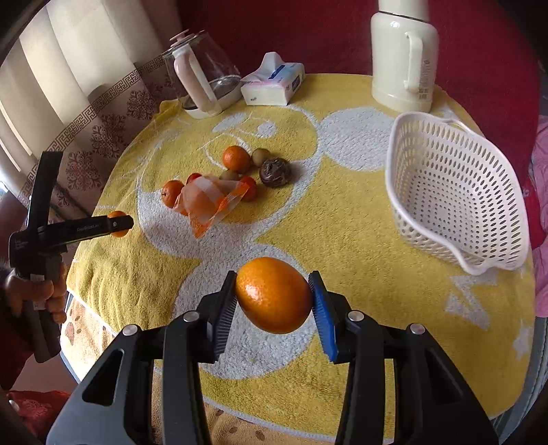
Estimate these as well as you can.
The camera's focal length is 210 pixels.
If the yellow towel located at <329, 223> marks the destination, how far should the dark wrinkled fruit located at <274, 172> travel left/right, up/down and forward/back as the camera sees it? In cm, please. Right 5.7 centimetres / down 5.9 centimetres / back 2.6 centimetres.
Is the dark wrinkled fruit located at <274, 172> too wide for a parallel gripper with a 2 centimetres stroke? Yes.
